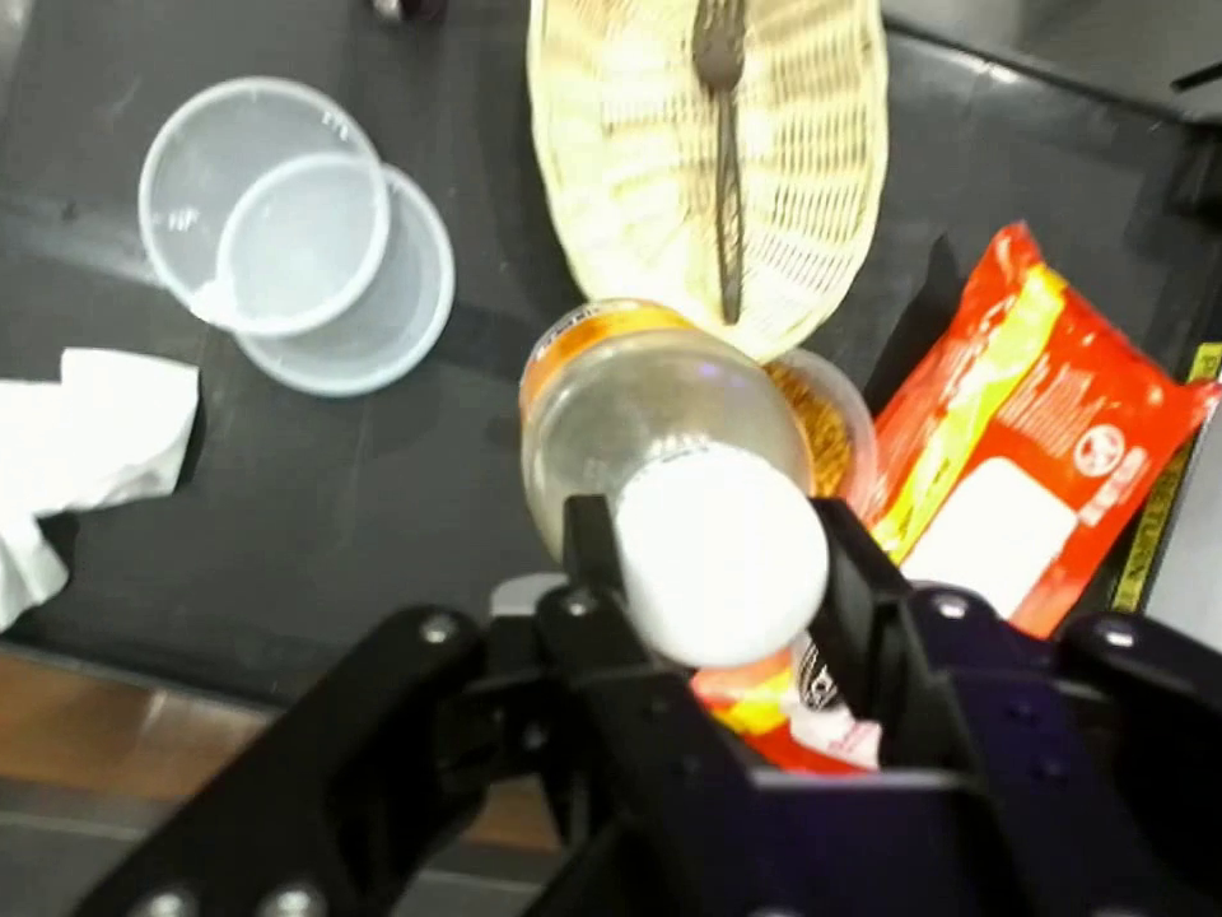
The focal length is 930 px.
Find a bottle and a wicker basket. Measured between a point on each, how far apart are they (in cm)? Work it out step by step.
Bottle: at (662, 428), depth ≈ 18.2 cm
Wicker basket: at (623, 103), depth ≈ 46.9 cm
Gap across the image ≈ 17.4 cm
Depth gap = 46.9 − 18.2 = 28.7 cm
Total distance = √(gap across the image² + depth gap²) = √(17.4² + 28.7²) = 33.6 cm
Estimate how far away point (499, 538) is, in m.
0.503
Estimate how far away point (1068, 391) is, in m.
0.458
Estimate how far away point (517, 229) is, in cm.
48.2
